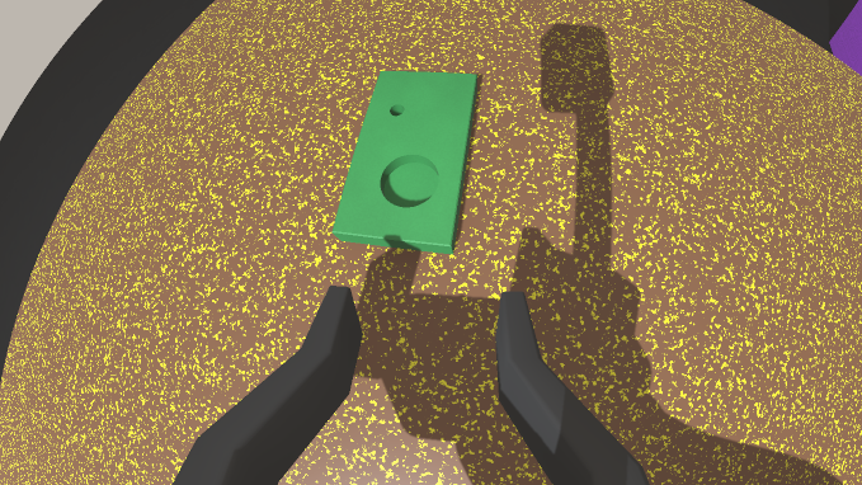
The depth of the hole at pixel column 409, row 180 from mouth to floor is 0.6 centimetres.
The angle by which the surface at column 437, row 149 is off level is 0°.
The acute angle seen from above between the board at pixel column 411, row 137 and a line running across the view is 81°.
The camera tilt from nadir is 20°.
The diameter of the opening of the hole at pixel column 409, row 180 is 2.3 centimetres.
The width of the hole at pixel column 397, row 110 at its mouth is 0.6 centimetres.
